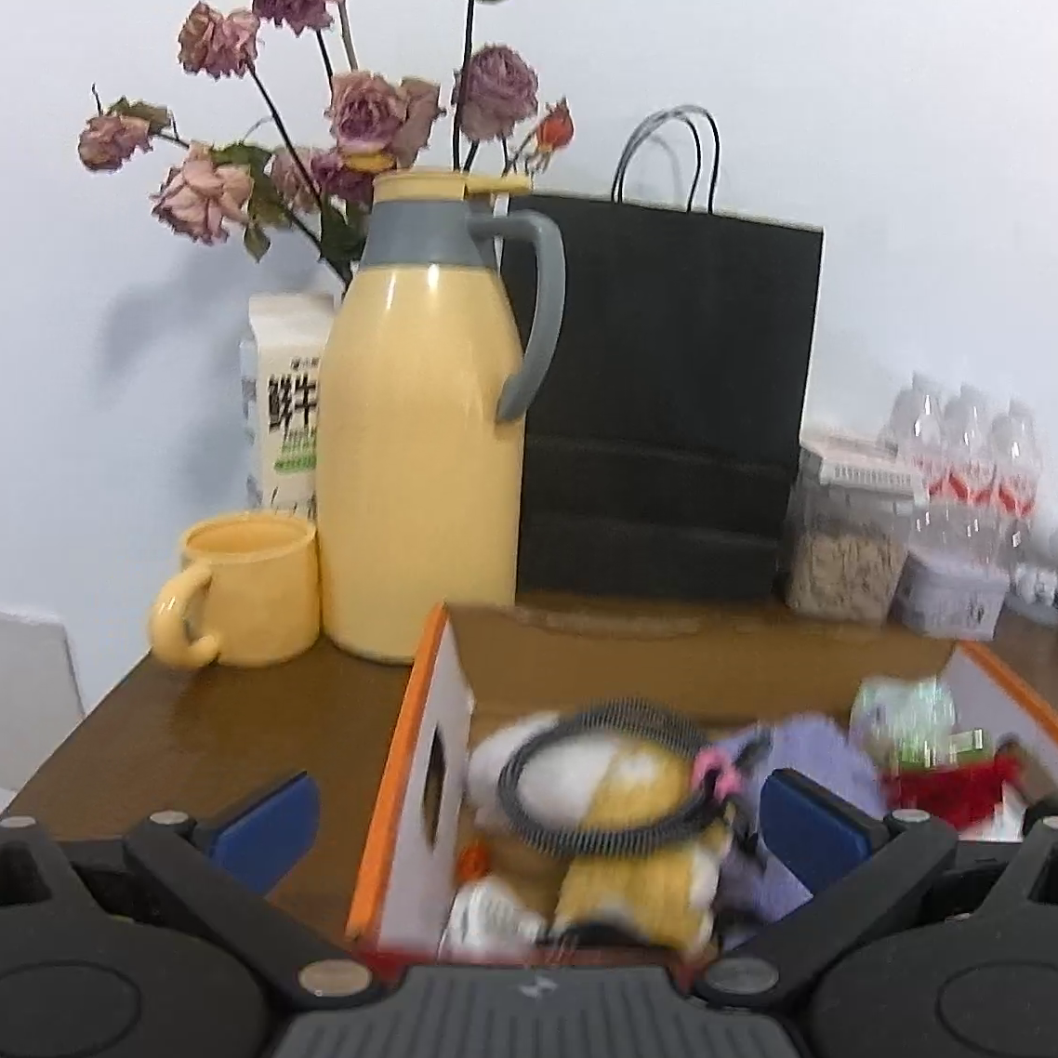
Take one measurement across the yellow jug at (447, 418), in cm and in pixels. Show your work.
Real size ≈ 12.8 cm
Opposite edges: (319, 398), (523, 431)
Size in the image = √((523 - 319)² + (431 - 398)²) = 207 px
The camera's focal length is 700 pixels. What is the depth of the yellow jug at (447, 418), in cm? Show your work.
Depth = focal length · real size / size in the image = 700 · 12.8 / 207 = 43.3 cm
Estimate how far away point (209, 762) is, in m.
0.329
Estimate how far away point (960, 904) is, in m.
0.078
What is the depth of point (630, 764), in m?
0.273
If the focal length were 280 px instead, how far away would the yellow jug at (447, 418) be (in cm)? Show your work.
Depth = focal length · real size / size in the image = 280 · 12.8 / 207 = 17.3 cm
